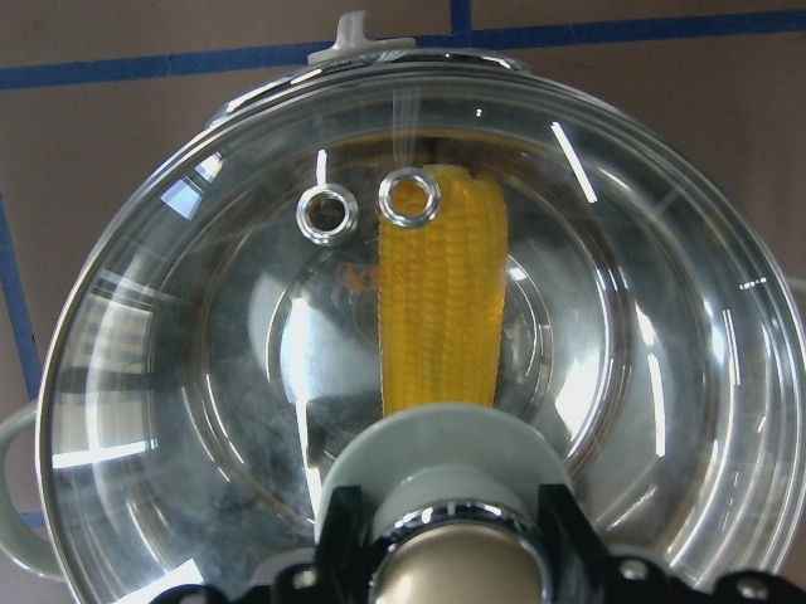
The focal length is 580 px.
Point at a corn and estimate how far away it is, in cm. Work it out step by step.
Pixel: (440, 302)
Endpoints: (378, 290), (504, 290)
Span in pixels = 504 - 378 = 126 px
True span ~ 4.7 cm
Distance = focal length * true span / span in pixels = 580 * 4.7 / 126 = 21.6 cm
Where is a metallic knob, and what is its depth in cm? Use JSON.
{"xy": [461, 573], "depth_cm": 12.4}
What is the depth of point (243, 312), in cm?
21.9
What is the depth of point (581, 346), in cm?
25.8
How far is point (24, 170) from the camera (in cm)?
28.6
